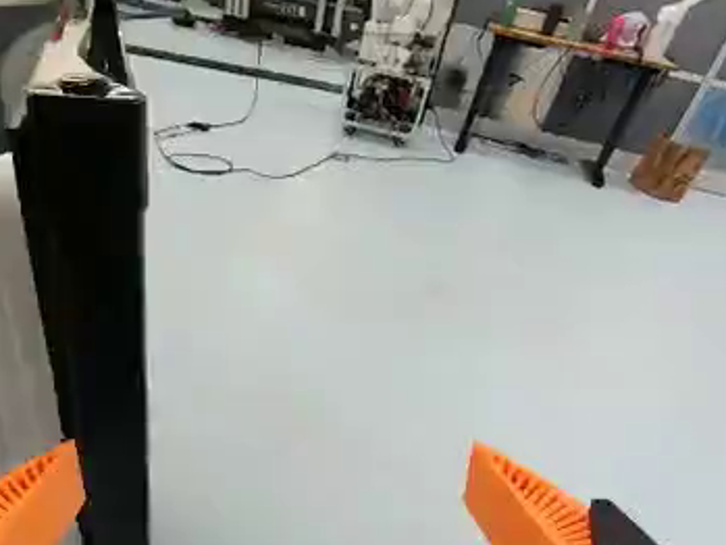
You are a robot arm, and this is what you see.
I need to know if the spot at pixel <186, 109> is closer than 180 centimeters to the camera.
No
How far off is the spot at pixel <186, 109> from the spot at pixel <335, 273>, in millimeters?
Around 2086 millimeters
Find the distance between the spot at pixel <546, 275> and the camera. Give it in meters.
Around 2.232 meters
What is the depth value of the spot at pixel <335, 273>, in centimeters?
Around 181.0 centimeters
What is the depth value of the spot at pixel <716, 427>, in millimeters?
Around 1584 millimeters
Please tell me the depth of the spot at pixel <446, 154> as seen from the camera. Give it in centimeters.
Around 354.5 centimeters
